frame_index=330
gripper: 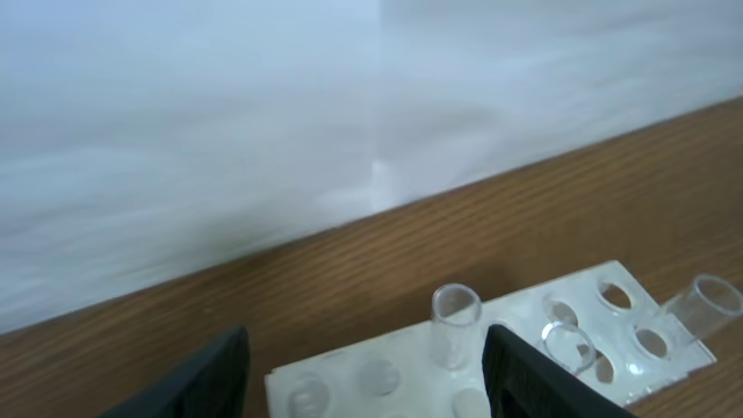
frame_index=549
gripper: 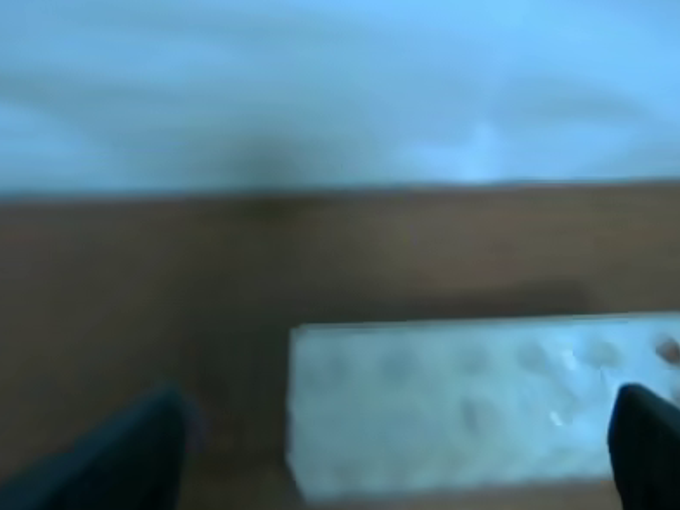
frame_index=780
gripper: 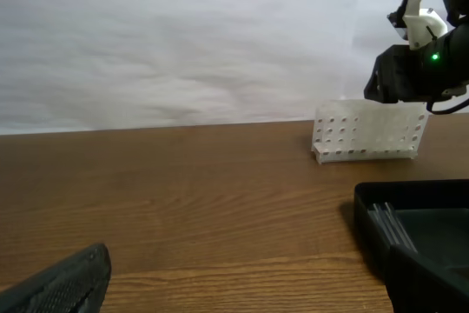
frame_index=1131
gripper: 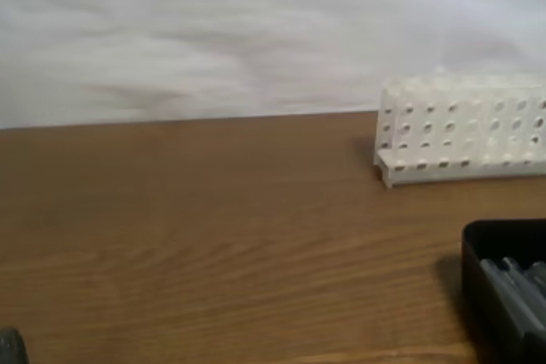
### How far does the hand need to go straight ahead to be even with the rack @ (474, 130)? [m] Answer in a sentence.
The rack @ (474, 130) lies ahead of the gripper tips, along the gripper axis, by 0.378 m.

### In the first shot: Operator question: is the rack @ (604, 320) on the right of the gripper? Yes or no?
Yes

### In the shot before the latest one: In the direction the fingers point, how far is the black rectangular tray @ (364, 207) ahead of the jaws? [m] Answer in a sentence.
Looking down the gripper's axis, the fingertips are behind the black rectangular tray @ (364, 207) by 0.201 m.

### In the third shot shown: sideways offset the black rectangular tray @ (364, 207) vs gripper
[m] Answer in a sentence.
For the fingers to line up with the black rectangular tray @ (364, 207), the hand should shift 0.124 m to the right.

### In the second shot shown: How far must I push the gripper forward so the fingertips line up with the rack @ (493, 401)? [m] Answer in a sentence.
Along the tool axis, the rack @ (493, 401) sits beyond the tool tip by 0.105 m.

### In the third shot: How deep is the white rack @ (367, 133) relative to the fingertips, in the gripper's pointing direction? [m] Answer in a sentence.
The forward distance from the fingertips along the gripper's axis to the white rack @ (367, 133) is 0.380 m.

